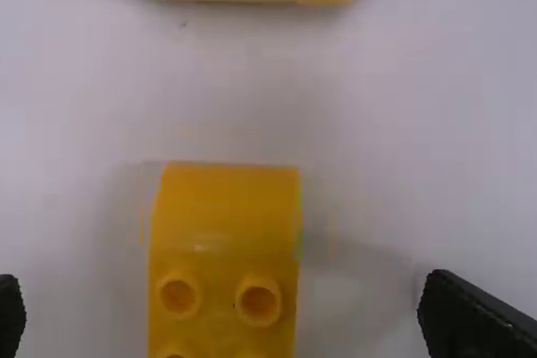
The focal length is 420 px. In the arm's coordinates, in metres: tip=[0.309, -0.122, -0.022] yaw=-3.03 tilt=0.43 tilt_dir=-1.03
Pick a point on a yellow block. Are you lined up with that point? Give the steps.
Yellow block: pixel (225, 221)
Going straight down, the gripper lands at: (223, 296)
Gap right in the picture ≈ 0.002 m
Gap up in the picture ≈ 0.020 m
Picture right, in the arm's axes = (cos(yaw), sin(yaw)) = (cos(-3.03), sin(-3.03)) = (-0.994, -0.111)
Picture up, in the arm's axes = (-sin(yaw), cos(yaw)) = (0.111, -0.994)
Move = gap right · picture right + gap up · picture up = 0.002 · (-0.994, -0.111) + 0.020 · (0.111, -0.994) = (0.000, -0.020) m
Goal = tip + move = (0.309, -0.122) + (0.000, -0.020) = (0.309, -0.142) m
Length of the move = √(0.000² + (-0.020)²) = 0.02000 m
Lined up (within 0.02 m)? 0.02000 ≥ 0.02, so no
